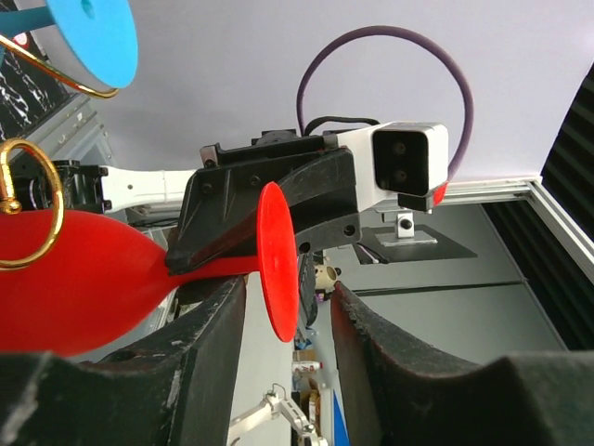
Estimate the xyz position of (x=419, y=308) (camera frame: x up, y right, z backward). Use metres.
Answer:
(-0.702, 1.092, -3.051)

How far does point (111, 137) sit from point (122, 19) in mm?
637

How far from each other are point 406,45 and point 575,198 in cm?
236.3

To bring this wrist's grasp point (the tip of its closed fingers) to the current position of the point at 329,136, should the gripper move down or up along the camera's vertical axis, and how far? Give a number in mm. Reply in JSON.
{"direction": "up", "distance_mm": 77}

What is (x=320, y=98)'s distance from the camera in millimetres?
689

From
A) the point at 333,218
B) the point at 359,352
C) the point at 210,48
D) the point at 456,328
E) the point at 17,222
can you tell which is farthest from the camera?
the point at 456,328

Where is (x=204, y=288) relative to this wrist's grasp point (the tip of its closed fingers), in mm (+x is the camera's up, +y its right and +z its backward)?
(-13, -41, -32)

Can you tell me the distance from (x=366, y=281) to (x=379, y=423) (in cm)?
334.3

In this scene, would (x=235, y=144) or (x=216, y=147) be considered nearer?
(x=216, y=147)

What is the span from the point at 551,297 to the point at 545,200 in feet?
8.156

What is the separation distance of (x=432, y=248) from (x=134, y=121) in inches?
26.59

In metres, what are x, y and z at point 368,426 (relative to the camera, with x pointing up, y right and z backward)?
(-0.040, 0.015, -0.072)

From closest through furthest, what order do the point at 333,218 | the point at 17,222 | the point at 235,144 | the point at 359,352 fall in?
the point at 359,352, the point at 17,222, the point at 333,218, the point at 235,144

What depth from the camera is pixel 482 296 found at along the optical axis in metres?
3.015

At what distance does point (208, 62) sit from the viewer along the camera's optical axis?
65.1 cm

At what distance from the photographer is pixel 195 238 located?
0.182 meters

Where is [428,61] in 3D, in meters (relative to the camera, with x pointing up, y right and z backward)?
(0.289, 0.244, -0.636)

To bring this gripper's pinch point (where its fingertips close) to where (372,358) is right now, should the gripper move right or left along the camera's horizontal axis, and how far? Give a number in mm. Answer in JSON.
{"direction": "right", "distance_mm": 17}

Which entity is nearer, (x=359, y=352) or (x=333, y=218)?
(x=359, y=352)

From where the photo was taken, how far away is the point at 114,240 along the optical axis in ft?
0.566

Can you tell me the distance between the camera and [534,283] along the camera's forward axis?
2922 millimetres

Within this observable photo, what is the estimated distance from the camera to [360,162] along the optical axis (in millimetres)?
245

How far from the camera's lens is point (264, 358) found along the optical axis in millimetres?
1678

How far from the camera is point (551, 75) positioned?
0.643 m

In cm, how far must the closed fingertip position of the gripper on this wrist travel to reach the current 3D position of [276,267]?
0.7

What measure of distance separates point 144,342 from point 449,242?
0.796 meters
